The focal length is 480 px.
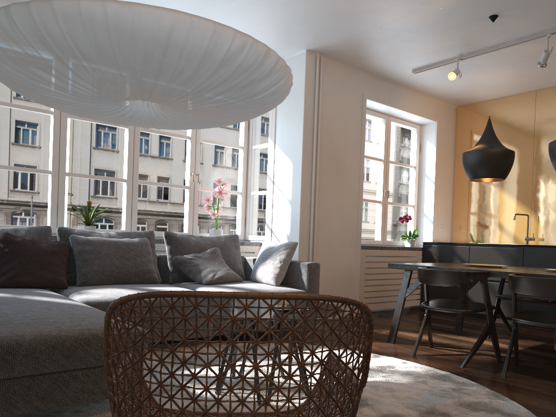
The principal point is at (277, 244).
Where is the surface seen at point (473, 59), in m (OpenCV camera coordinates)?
(2.04, -1.92, 5.00)

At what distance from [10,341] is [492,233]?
5.84 metres

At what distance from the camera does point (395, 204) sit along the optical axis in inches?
248

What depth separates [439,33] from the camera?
4.40 metres

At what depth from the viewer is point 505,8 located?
3.91 m

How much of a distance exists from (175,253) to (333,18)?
98.3 inches

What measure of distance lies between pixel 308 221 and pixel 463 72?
2468mm

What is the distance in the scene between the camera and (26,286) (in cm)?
333

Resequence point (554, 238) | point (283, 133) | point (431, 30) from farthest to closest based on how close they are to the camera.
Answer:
point (554, 238) → point (283, 133) → point (431, 30)

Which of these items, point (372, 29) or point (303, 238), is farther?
point (303, 238)

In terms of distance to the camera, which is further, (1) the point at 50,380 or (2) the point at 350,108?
(2) the point at 350,108

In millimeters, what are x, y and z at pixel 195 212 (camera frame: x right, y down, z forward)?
(-892, -353, 5209)

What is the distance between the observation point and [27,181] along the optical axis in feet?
171

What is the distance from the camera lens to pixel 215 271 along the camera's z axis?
13.8ft

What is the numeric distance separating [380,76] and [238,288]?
127 inches

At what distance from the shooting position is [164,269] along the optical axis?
4.37 m

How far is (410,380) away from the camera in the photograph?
2939mm

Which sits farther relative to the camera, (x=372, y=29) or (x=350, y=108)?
(x=350, y=108)

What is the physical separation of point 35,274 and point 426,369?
2.78m

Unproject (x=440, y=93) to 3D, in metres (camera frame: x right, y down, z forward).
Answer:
(2.07, -1.93, 6.12)

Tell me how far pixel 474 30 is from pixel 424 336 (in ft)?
9.21

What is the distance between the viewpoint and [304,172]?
4929 mm

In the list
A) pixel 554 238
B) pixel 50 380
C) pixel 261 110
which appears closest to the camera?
pixel 50 380
